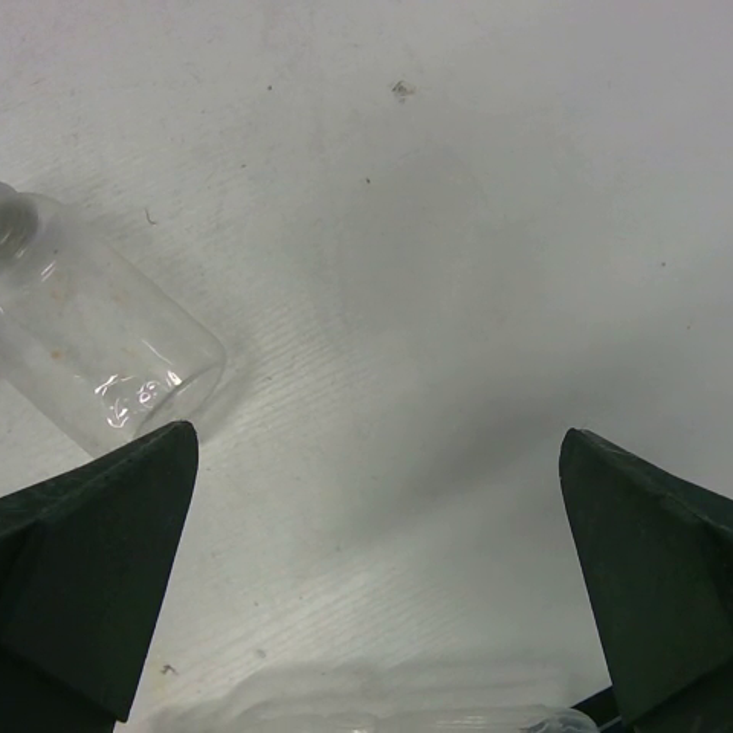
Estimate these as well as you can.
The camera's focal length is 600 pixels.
In a list sorted by increasing x-coordinate, would an object exactly at the image centre come before or after the bottle at column 55, row 312? Answer: after
Shifting the gripper to the camera's left: is that moving closer to the bottle at column 55, row 312? Answer: yes
